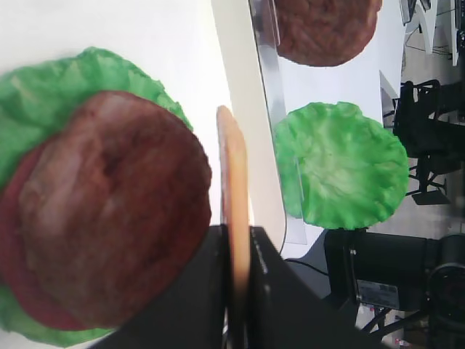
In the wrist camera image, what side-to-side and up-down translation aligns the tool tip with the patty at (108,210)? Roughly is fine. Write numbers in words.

four centimetres to the left and one centimetre up

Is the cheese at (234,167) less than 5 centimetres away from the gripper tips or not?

yes

